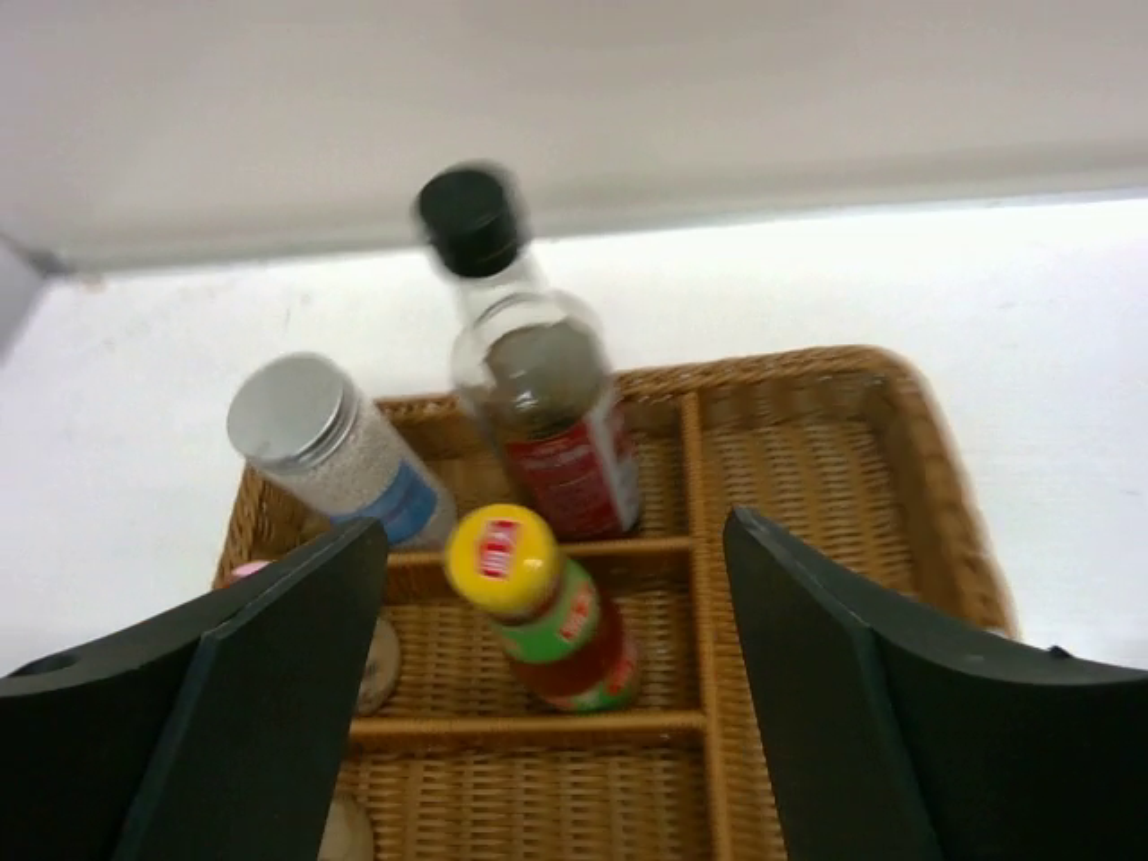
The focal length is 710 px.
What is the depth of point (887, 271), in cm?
48.3
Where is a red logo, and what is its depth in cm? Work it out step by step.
Location: (499, 537)
Edges: (488, 576), (502, 520)
Span in pixels = √((502 − 488)² + (576 − 520)²) = 58 px
True span ≈ 1.8 cm
Depth = focal length × true span / span in pixels = 710 × 1.8 / 58 = 22.0 cm
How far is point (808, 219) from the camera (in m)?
0.522
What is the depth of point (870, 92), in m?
0.464
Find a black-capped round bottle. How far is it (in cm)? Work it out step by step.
Location: (528, 363)
Edges: (455, 379), (594, 331)
Span in pixels = √((594 − 455)² + (379 − 331)²) = 147 px
True span ≈ 5.8 cm
Depth = focal length × true span / span in pixels = 710 × 5.8 / 147 = 28.0 cm
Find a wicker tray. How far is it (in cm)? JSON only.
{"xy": [822, 438], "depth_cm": 42.0}
